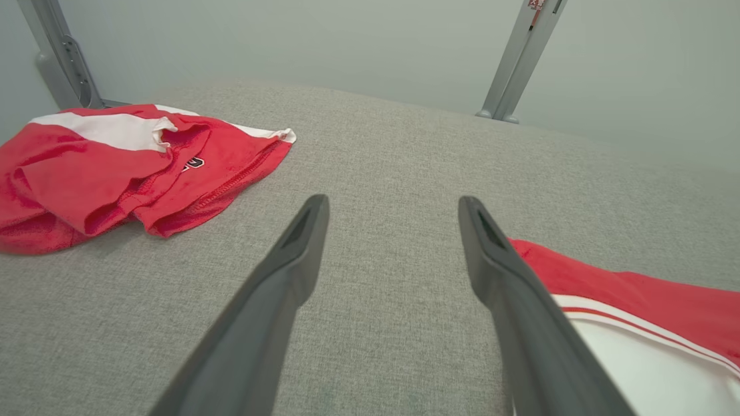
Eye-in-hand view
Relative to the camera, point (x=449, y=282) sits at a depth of 10 inches.
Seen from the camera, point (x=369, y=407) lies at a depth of 7 inches.
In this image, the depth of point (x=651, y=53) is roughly 24 inches.
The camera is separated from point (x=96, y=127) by 12 inches.
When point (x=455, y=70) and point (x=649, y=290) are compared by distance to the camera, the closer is point (x=649, y=290).
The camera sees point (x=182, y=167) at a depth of 11 inches.
